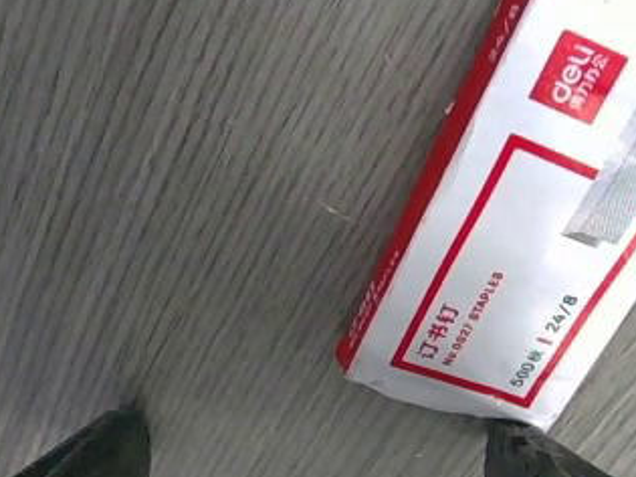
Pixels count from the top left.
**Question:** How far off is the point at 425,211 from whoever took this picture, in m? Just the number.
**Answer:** 0.119

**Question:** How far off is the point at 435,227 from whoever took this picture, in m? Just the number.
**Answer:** 0.120

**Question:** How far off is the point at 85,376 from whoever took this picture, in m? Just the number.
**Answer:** 0.144

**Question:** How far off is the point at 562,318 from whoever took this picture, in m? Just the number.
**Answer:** 0.127

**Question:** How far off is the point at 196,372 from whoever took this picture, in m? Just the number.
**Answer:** 0.144

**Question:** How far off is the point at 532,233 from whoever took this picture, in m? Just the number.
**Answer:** 0.120

